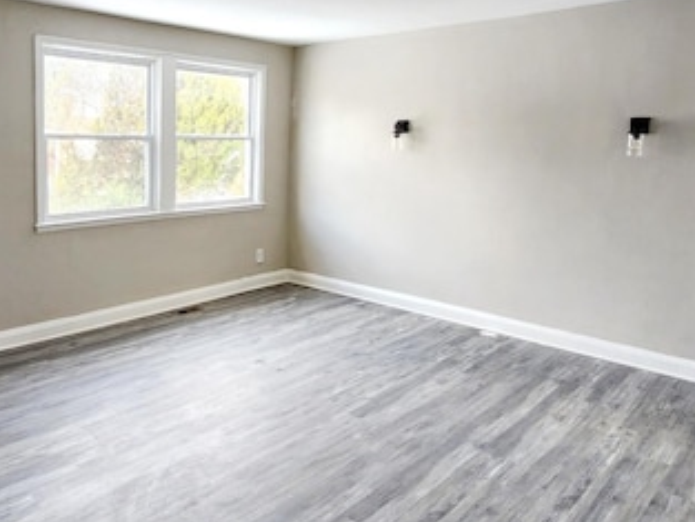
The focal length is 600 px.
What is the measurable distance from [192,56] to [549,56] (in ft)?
9.71

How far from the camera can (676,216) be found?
4310mm

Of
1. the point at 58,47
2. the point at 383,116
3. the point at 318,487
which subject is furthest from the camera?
the point at 383,116

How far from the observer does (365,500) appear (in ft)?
9.16

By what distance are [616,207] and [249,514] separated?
3.33m

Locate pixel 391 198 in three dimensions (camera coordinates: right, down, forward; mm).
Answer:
(376, -607, 5645)

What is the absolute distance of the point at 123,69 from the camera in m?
4.72

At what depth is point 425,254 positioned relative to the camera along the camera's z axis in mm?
5522

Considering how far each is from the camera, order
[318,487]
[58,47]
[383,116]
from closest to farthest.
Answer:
[318,487] < [58,47] < [383,116]

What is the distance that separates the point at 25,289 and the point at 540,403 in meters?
3.62

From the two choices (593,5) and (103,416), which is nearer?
(103,416)

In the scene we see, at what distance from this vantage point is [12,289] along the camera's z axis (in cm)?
420

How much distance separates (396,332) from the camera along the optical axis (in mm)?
5065

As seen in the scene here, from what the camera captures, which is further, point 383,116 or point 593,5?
point 383,116

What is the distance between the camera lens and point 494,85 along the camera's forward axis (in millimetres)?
4923

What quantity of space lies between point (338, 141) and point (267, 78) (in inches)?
37.9

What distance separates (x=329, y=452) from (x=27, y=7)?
364 centimetres

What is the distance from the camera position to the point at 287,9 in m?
4.36

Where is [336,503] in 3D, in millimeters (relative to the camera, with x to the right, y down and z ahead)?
(-73, 1030, 2752)

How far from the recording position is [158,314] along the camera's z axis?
5.21 metres

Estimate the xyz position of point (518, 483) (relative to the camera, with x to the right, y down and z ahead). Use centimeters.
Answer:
(76, 101, 304)

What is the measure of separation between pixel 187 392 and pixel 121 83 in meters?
2.67
